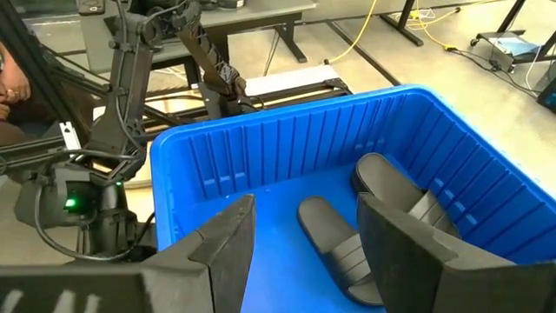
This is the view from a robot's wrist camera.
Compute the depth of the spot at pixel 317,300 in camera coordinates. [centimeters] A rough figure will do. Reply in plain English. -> It's 48 centimeters away.
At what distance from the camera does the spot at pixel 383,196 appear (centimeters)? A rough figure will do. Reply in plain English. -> Depth: 52 centimeters.
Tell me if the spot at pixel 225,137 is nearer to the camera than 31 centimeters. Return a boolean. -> False
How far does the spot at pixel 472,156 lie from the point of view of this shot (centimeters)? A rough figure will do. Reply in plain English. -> The camera is 52 centimeters from the spot at pixel 472,156.
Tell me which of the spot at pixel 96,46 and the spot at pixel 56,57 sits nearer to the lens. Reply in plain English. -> The spot at pixel 56,57 is closer to the camera.
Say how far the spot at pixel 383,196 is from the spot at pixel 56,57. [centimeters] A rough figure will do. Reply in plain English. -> It's about 68 centimeters.
